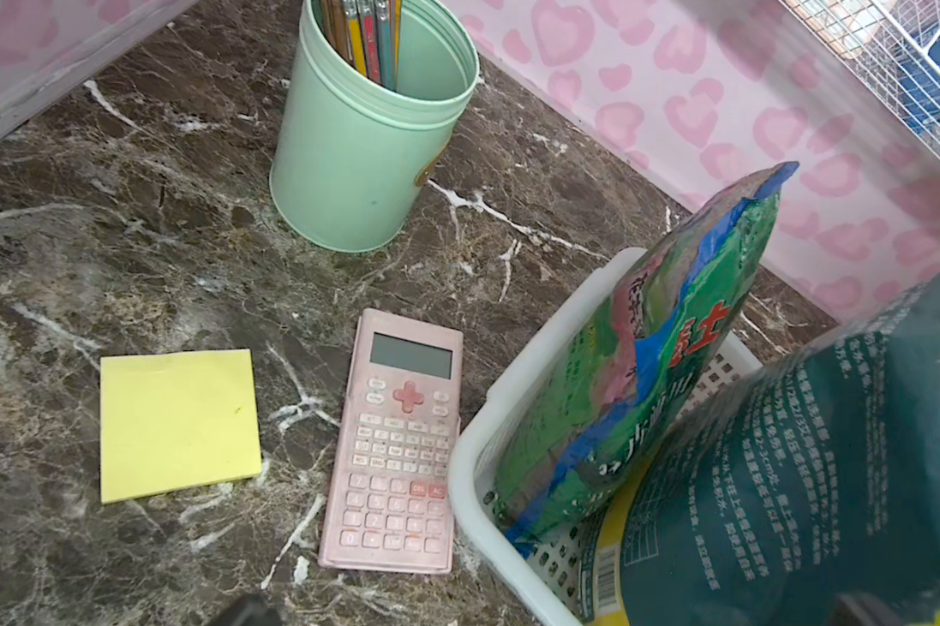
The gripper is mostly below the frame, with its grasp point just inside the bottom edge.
If the hand keeps moving straight where it points, how far until the fingertips are level with the glossy green fertilizer bag at (x=615, y=390)? Reply in plain English. -> The axial distance from the jaws to the glossy green fertilizer bag at (x=615, y=390) is 0.170 meters.
What's the camera's distance to the yellow sticky note? Reply in plain English. -> Relative to the camera, the yellow sticky note sits at a depth of 0.335 meters.
What is the lateral distance, with direction, from the gripper tips to the white basket at (x=496, y=415)? Reply in plain English. -> The lateral shift required before the jaws line up with the white basket at (x=496, y=415) is 0.033 meters left.
How deep is the pink calculator at (x=387, y=529) relative to the fingertips, in the gripper's pointing direction? Reply in plain English. -> Counting only the direction the gripper points, the pink calculator at (x=387, y=529) is ahead of the jaw tips by 0.194 meters.
